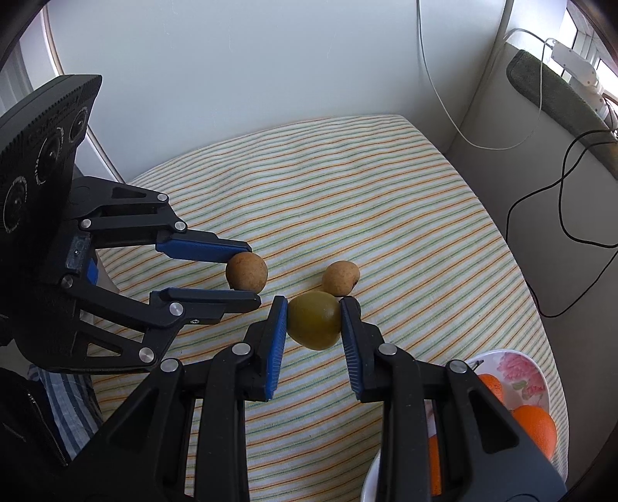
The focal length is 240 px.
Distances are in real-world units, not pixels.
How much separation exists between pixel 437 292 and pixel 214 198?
21.1 cm

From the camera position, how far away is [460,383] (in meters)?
0.055

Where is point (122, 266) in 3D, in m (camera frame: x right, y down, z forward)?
(-0.172, 0.020, 0.167)

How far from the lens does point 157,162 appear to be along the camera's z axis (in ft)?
0.810

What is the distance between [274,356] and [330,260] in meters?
0.110

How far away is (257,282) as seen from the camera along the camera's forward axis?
13.0 cm

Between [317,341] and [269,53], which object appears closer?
[317,341]

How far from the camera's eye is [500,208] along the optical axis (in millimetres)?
347

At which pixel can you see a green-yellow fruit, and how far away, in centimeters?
(315, 324), 10.8 centimeters

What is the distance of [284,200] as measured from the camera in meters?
0.208

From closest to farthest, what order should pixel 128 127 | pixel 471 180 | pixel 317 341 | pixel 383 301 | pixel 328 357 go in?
pixel 317 341
pixel 328 357
pixel 383 301
pixel 128 127
pixel 471 180

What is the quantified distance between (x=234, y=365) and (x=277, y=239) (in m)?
0.127

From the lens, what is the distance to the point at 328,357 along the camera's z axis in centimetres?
14.5

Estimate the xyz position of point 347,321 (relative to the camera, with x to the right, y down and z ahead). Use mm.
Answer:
(16, 33, 98)

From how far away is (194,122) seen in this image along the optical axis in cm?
22.9

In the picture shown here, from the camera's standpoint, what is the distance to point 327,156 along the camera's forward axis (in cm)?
23.9

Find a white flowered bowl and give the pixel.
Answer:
(517, 371)

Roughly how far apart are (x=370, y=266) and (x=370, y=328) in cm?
9.0

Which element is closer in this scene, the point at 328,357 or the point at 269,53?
the point at 328,357
